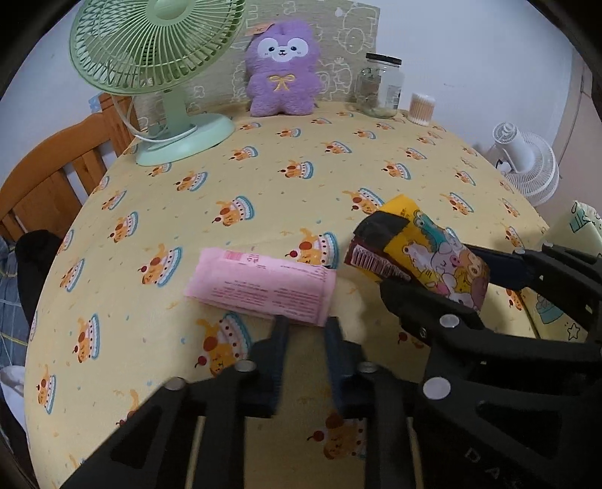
The camera is separated from the spot at 143,333 by 11.7 centimetres.
The spot at 452,266 is at a depth of 9.1 centimetres.
Of the spot at 318,212 and the spot at 451,172, the one with the larger depth is the spot at 451,172.
The distance between the camera and the spot at 394,173 comes out to 23.6 centimetres.
